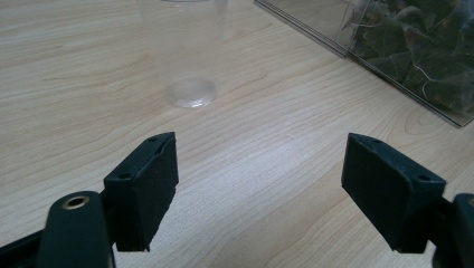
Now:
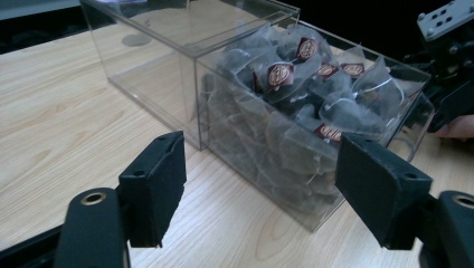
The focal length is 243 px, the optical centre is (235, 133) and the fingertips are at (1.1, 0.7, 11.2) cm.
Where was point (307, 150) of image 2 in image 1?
out of view
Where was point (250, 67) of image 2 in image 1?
out of view
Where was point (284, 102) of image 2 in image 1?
out of view
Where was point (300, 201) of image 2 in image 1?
[455, 95]
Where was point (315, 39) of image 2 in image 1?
out of view
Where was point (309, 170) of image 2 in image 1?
out of view
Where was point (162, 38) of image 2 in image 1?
out of view
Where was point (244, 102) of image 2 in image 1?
out of view
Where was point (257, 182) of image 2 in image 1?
[404, 83]
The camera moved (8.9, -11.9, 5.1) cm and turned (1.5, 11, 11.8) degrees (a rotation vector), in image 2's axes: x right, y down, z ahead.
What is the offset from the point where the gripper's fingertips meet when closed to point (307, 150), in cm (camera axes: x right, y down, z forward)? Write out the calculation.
Match in image 1: out of view, so can't triangulate
Estimated depth ≈ 15.6 cm
Right of the camera = (x − centre x) × depth ÷ focal length = (307 − 235) × 15.6 ÷ 243 = 4.6 cm
Down from the camera = (y − centre y) × depth ÷ focal length = (150 − 133) × 15.6 ÷ 243 = 1.1 cm
From the fingertips = (right, down, depth) − fingertips = (4.6, 1.1, 15.6) − (1.1, 0.7, 11.2) = (3.5, 0.4, 4.4) cm
Would the fingertips close on that exact spot? no
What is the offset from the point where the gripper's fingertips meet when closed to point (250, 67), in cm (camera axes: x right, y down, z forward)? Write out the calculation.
Match in image 1: out of view, so can't triangulate
Estimated depth ≈ 18.7 cm
Right of the camera = (x − centre x) × depth ÷ focal length = (250 − 235) × 18.7 ÷ 243 = 1.2 cm
Down from the camera = (y − centre y) × depth ÷ focal length = (67 − 133) × 18.7 ÷ 243 = -5.1 cm
From the fingertips = (right, down, depth) − fingertips = (1.2, -5.1, 18.7) − (1.1, 0.7, 11.2) = (0.1, -5.8, 7.5) cm
Would the fingertips close on that exact spot? no
